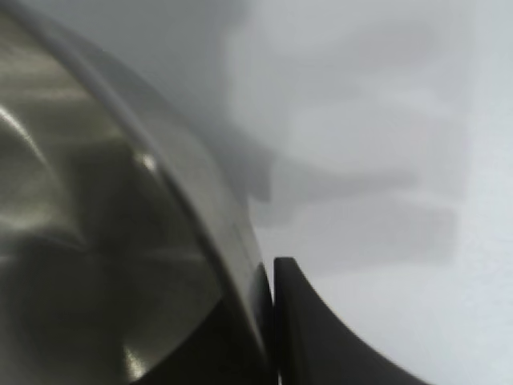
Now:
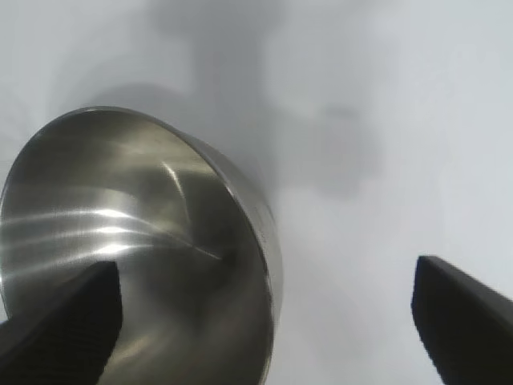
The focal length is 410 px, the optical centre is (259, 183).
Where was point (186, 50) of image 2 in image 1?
out of view
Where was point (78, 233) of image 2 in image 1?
out of view
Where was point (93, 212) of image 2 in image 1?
out of view
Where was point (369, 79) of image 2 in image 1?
out of view
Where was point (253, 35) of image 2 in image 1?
out of view
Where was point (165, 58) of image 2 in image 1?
out of view
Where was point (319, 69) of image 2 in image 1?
out of view
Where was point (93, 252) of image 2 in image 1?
out of view
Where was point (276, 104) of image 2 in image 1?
out of view
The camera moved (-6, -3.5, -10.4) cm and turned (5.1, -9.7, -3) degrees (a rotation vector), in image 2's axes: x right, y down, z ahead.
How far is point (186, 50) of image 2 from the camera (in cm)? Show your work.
Same point in image 1: out of view, so can't triangulate
Depth ≈ 29.4 cm
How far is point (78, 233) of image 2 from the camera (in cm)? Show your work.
Same point in image 1: out of view, so can't triangulate
Depth ≈ 27.4 cm
